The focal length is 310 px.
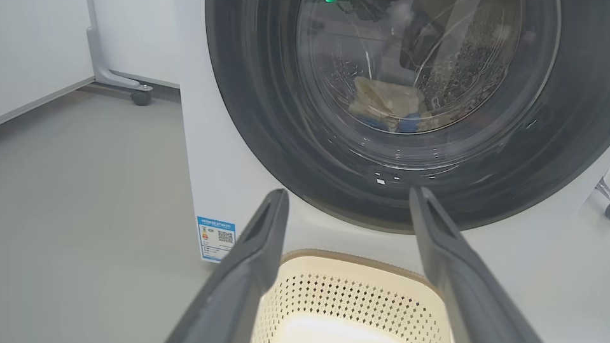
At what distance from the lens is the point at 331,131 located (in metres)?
0.394

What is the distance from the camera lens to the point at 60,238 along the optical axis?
61.2 cm

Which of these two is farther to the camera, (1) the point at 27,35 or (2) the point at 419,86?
(1) the point at 27,35

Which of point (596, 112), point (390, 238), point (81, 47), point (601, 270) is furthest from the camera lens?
point (81, 47)

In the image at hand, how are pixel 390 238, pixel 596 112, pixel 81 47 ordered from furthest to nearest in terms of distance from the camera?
pixel 81 47 > pixel 390 238 > pixel 596 112

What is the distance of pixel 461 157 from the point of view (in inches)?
14.77

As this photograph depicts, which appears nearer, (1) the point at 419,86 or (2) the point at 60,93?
(1) the point at 419,86

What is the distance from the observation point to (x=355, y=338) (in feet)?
1.660

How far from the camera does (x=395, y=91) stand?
1.199 feet

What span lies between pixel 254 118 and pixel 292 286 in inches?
10.58

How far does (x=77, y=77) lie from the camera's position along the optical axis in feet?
3.135

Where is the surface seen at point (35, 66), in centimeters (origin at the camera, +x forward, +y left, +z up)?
(83.7, 69.9, 27.4)

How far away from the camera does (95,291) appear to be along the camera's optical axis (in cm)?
53.5

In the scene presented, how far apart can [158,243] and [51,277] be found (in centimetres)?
16.0

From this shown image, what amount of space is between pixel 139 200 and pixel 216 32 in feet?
1.703

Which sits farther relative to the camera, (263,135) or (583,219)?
(583,219)

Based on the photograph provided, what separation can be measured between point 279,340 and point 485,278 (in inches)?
19.26

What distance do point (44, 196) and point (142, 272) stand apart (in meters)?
0.314

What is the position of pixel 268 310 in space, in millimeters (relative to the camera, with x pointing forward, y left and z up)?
(449, 48, -189)

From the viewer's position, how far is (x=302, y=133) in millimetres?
377

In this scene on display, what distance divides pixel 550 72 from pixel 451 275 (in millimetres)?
342

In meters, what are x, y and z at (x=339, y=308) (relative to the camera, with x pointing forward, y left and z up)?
(0.514, -0.057, -0.220)

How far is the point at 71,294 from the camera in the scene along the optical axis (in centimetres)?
52.9
